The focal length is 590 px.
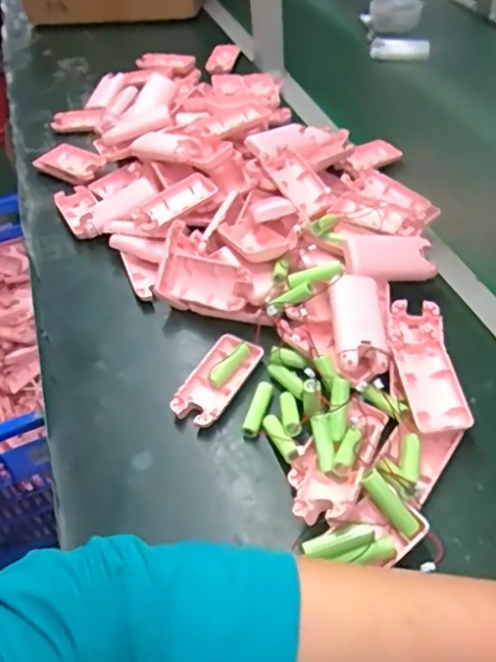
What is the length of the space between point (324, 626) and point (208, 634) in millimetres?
57

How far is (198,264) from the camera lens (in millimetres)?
588

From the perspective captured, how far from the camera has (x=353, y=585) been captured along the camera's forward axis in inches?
12.20

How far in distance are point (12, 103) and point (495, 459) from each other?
902 millimetres

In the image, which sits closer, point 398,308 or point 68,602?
point 68,602

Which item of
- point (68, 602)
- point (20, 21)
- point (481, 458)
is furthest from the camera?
point (20, 21)

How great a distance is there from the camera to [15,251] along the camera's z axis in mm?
1406

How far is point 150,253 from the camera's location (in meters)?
0.64

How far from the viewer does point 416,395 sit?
489 mm

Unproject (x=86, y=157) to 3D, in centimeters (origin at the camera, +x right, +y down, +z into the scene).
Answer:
(-21.5, -23.1, 78.1)

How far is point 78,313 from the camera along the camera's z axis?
617mm

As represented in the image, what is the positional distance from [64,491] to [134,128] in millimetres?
472

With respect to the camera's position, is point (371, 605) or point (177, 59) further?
point (177, 59)

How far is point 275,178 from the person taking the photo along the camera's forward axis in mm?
643

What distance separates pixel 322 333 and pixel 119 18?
89.4cm

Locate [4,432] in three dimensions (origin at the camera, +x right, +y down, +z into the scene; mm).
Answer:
(-396, 165, 975)

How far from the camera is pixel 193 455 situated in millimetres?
503

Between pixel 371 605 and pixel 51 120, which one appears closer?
pixel 371 605

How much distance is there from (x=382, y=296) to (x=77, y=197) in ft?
1.37

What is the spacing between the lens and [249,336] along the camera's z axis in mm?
556

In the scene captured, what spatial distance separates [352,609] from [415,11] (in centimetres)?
102.3

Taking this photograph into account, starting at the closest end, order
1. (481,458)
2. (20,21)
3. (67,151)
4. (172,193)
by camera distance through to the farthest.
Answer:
1. (481,458)
2. (172,193)
3. (67,151)
4. (20,21)

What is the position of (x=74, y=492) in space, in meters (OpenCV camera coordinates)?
(-0.139, 0.129, 0.484)
